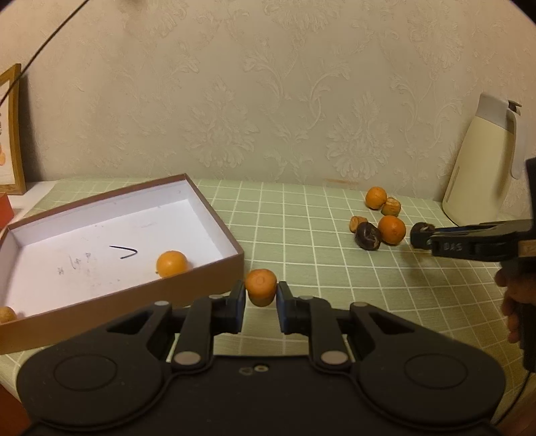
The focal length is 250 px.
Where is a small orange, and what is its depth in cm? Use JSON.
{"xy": [260, 287], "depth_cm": 14.1}
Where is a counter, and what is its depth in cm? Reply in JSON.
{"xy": [302, 235], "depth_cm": 33.1}
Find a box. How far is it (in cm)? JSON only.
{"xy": [134, 295], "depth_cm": 18.6}
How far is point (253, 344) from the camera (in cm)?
19.7
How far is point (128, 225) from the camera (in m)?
0.324
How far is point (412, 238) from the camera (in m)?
0.259
